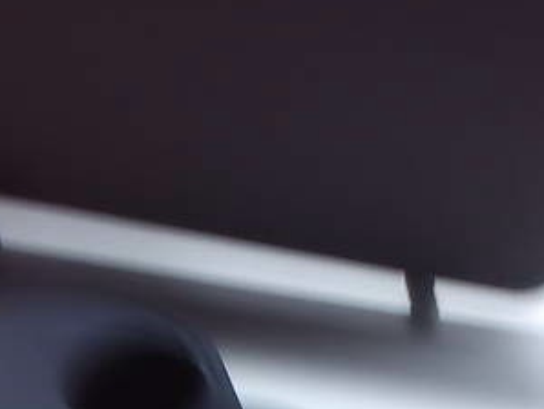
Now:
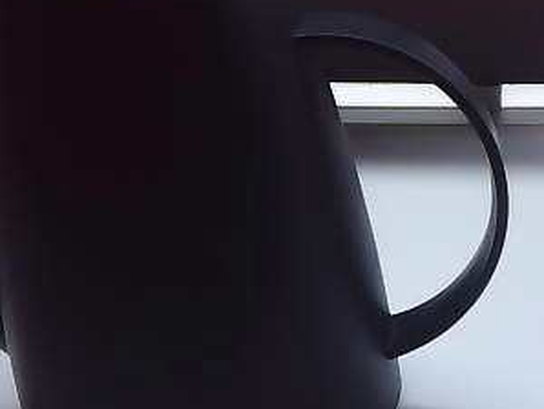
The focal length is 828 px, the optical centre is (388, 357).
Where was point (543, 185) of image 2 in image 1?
out of view
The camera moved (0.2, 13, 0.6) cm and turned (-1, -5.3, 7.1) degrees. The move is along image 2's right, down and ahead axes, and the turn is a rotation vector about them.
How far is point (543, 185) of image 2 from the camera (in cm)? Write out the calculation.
In image 1: out of view, so can't triangulate
Depth ≈ 51.4 cm
